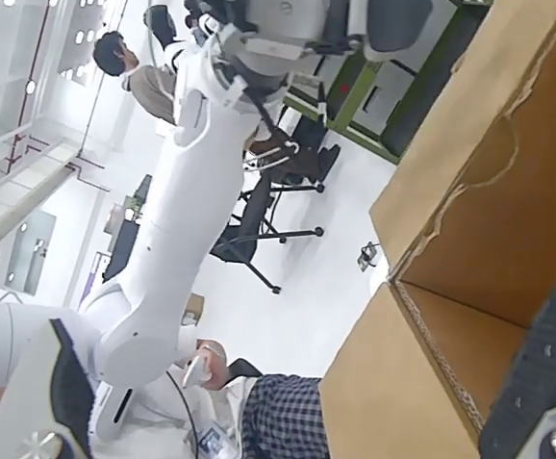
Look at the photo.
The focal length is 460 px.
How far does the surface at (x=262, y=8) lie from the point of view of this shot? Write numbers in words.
thirty-three centimetres
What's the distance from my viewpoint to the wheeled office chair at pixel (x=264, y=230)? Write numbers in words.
three hundred eleven centimetres
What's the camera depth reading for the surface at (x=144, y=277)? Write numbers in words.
fifty centimetres
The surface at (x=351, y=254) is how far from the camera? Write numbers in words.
two hundred thirty-one centimetres
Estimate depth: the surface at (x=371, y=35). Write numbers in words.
thirty-two centimetres
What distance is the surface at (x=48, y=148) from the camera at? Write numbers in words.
six hundred eleven centimetres
